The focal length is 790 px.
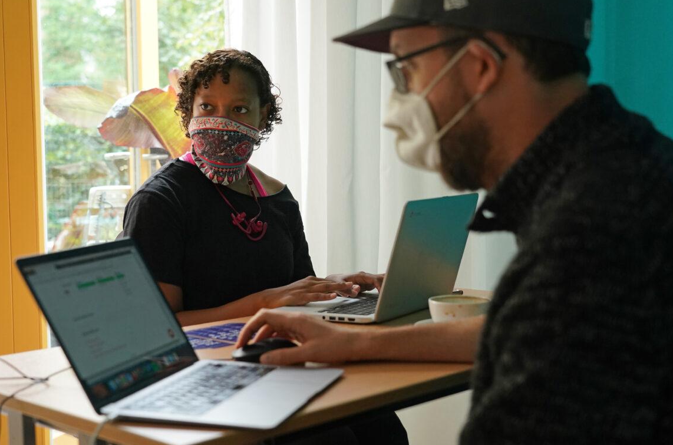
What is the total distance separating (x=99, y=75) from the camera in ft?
9.83

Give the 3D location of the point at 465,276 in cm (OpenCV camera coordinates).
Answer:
(40, 17, 244)

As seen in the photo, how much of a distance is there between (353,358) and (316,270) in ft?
4.47

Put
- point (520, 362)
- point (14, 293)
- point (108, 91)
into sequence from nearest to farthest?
point (520, 362) < point (14, 293) < point (108, 91)

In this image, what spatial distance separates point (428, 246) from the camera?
1.71 meters

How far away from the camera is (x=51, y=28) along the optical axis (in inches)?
108

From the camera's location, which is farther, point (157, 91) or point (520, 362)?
point (157, 91)

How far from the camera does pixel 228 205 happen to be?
6.68 feet

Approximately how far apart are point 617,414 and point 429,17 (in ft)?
1.76

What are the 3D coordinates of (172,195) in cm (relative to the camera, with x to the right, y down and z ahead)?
(-40, -7, 193)

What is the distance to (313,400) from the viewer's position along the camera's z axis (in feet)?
3.68

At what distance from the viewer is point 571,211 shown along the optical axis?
759 millimetres

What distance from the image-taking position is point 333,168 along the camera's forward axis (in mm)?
2585

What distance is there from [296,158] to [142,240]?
0.98m

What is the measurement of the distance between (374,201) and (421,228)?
94 centimetres

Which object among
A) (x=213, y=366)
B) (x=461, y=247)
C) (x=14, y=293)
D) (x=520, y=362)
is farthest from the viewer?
(x=14, y=293)

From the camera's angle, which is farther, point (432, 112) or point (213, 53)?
point (213, 53)

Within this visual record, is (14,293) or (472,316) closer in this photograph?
(472,316)

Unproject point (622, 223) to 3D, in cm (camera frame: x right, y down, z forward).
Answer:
(27, 0, 74)

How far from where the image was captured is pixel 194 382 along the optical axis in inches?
45.9

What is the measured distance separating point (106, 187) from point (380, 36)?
2.02 m

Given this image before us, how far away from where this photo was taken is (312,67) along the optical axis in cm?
264

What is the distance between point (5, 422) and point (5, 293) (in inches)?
16.0
